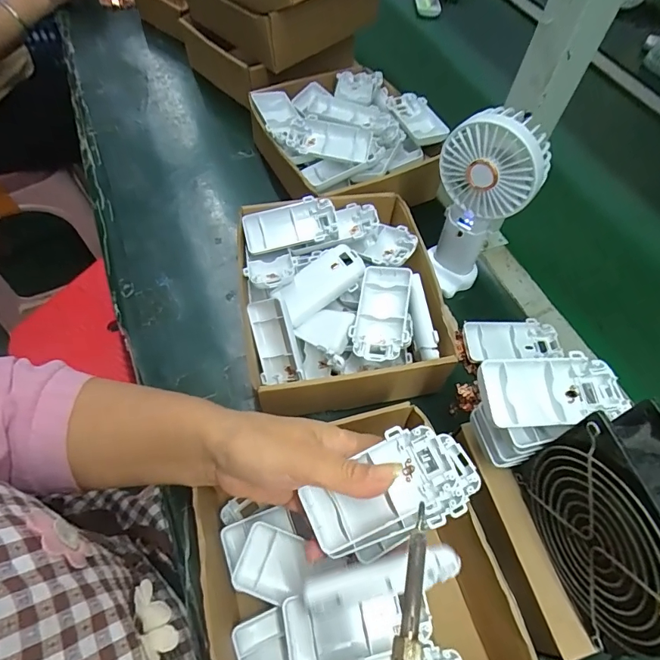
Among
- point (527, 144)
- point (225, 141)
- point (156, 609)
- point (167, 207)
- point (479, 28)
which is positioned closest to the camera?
point (156, 609)

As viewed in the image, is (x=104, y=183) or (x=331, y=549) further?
(x=104, y=183)

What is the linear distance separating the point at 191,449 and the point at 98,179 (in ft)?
1.494

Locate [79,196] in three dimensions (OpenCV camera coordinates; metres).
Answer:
(-0.584, -0.312, 1.019)

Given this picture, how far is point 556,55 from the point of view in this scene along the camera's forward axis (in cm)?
34.6

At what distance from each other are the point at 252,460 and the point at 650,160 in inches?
28.36

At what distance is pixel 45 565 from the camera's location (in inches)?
8.45

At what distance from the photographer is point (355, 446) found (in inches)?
11.14

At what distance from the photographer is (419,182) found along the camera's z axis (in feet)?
1.718

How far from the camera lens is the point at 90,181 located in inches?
22.25

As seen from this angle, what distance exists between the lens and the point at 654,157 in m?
0.640

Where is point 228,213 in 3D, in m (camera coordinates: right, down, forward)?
(-0.128, -0.148, 0.553)

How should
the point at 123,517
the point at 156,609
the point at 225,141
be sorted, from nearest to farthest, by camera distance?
the point at 156,609, the point at 123,517, the point at 225,141

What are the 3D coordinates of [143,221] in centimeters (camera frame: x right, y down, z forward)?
(-22.5, -13.1, 52.6)

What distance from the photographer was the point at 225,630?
0.289m

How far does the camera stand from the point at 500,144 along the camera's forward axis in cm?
35.0

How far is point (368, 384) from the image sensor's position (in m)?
0.363

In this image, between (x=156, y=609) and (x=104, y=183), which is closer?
(x=156, y=609)

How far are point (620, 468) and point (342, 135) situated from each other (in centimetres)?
43.0

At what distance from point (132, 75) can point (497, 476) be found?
0.776 metres

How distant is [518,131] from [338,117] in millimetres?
241

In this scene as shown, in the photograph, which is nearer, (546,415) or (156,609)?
(156,609)

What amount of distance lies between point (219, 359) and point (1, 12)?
789mm
